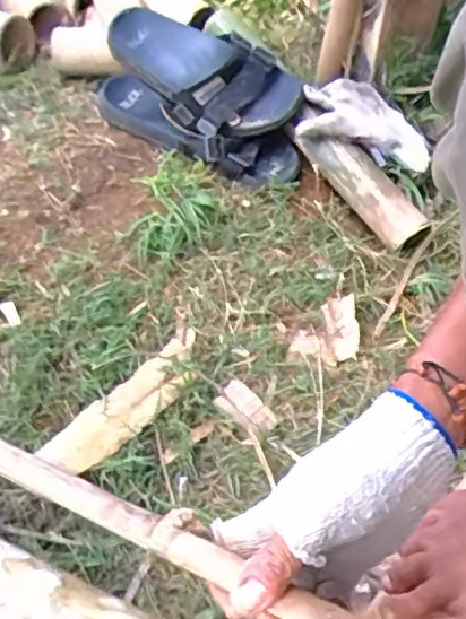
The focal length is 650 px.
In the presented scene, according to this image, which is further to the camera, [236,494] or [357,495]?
[236,494]

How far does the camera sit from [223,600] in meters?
0.374

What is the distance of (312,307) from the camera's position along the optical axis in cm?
75.7

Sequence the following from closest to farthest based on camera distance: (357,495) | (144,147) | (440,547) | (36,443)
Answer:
(357,495) → (440,547) → (36,443) → (144,147)

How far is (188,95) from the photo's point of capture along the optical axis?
81.5 cm

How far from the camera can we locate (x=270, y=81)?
82.0cm

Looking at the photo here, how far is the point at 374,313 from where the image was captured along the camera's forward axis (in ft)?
2.483

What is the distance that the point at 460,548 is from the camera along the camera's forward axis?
444 millimetres

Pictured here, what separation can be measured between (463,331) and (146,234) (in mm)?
447

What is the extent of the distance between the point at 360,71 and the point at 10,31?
0.505 metres

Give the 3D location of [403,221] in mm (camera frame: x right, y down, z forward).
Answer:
(194, -100, 740)

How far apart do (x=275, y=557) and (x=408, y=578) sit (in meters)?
0.153

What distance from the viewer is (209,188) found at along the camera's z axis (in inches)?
31.69

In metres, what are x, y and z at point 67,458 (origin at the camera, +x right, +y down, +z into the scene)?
(-0.157, 0.141, 0.617)

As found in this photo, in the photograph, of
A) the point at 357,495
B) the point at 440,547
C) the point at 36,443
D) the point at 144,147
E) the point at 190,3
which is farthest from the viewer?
the point at 190,3

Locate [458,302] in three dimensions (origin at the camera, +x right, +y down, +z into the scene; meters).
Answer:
(0.147, -0.005, 0.422)

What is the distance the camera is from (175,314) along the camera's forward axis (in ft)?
2.391

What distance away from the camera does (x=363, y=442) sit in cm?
37.5

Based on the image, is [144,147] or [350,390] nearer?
[350,390]

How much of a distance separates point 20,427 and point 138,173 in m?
0.352

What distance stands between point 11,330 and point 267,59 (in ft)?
1.469

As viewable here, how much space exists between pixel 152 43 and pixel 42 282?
0.370 m

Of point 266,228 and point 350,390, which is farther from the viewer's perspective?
point 266,228
